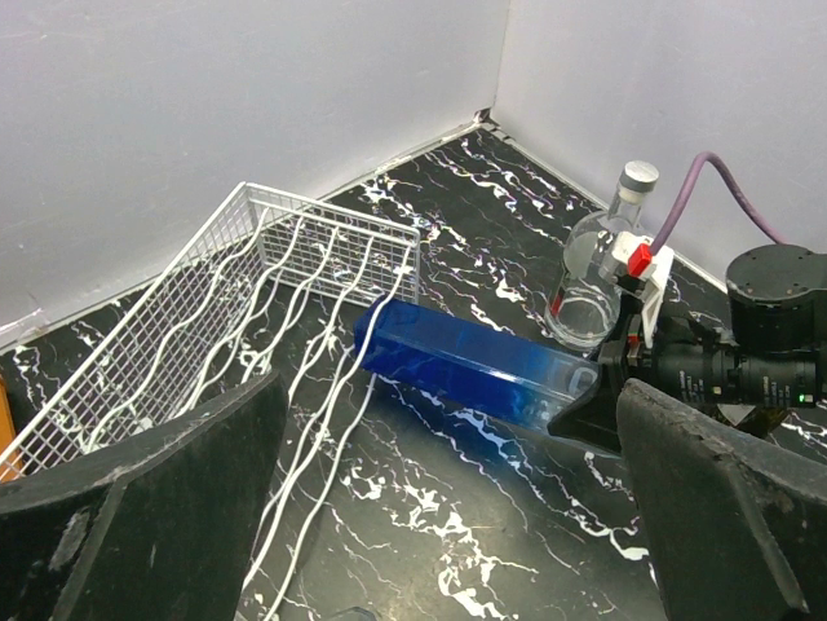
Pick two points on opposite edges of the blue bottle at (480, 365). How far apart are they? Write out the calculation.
Actual size ~ 7.6 cm
Edges: (467, 407), (492, 331)
Size in the image = sqrt((492 - 467)**2 + (407 - 331)**2) = 80 px
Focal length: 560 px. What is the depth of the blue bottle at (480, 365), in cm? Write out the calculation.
Distance from the camera = focal length * actual size / size in the image = 560 * 7.6 / 80 = 53.2 cm
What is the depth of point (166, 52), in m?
0.57
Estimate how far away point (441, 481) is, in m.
0.56
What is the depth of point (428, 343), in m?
0.53
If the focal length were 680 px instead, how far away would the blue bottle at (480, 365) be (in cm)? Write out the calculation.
Distance from the camera = focal length * actual size / size in the image = 680 * 7.6 / 80 = 64.6 cm
